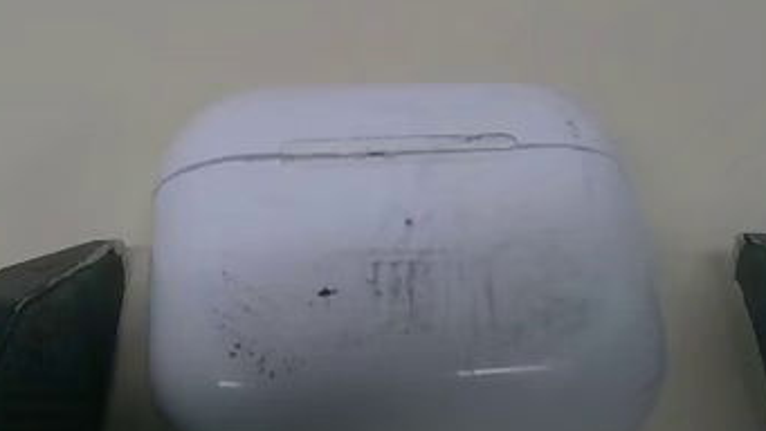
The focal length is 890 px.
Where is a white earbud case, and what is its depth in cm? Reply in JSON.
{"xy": [400, 281], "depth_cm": 8.1}
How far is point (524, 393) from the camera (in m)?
0.080
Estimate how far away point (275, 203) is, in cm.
8.6
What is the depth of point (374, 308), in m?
0.080
